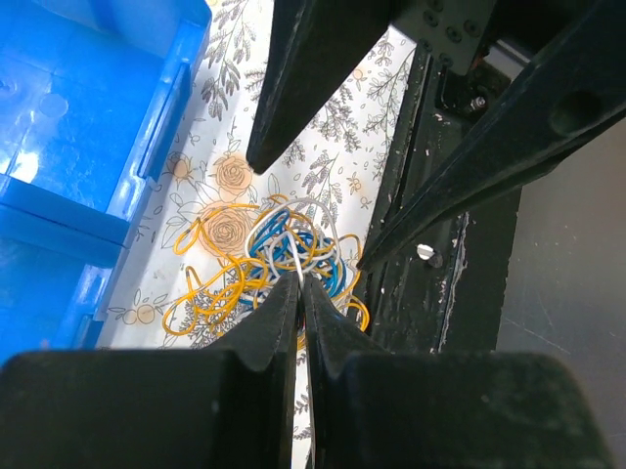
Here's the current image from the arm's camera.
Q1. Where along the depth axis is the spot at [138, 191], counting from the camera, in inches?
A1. Roughly 8.3 in

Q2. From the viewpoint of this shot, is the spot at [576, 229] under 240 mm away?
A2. No

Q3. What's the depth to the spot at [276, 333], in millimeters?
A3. Roughly 88 mm

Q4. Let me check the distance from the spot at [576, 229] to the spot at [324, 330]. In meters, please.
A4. Roughly 0.389 m

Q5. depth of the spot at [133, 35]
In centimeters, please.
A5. Roughly 25.9 cm

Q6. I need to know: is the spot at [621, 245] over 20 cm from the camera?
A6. Yes

